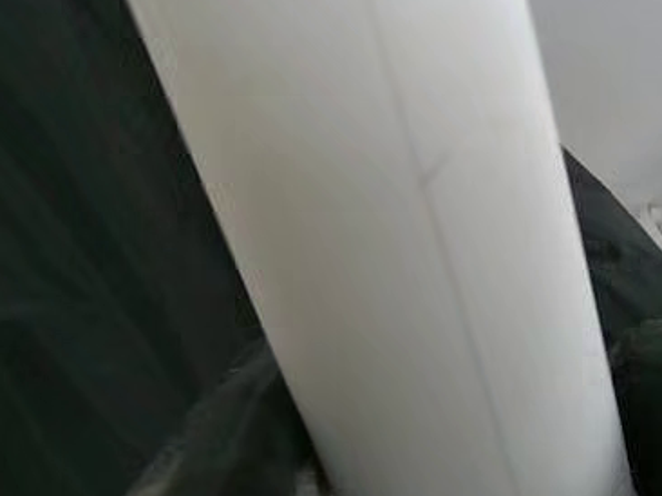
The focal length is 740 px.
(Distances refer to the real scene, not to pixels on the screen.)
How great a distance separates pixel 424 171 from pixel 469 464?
27mm

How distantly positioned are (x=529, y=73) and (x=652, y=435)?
38 millimetres

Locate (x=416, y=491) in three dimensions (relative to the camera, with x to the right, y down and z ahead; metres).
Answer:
(0.008, 0.023, 0.068)

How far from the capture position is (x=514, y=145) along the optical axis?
0.201 ft

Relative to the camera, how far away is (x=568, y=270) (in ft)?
0.214

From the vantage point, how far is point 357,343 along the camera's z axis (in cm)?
6.4

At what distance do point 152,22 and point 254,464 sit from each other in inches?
1.52

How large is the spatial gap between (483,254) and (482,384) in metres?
0.012

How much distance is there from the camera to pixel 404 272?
0.200ft

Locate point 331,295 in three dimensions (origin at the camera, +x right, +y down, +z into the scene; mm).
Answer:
(0, 4, 63)

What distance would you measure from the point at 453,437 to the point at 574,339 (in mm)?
14

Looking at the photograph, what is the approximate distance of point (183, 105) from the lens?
0.065 metres

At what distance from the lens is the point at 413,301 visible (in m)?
0.061

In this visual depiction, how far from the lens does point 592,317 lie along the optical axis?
68 mm

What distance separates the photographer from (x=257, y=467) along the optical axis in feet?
0.213

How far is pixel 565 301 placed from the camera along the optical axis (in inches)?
2.55

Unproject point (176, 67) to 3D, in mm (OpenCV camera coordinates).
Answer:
(-13, -15, 64)

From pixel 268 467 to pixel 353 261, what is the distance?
2.0 cm
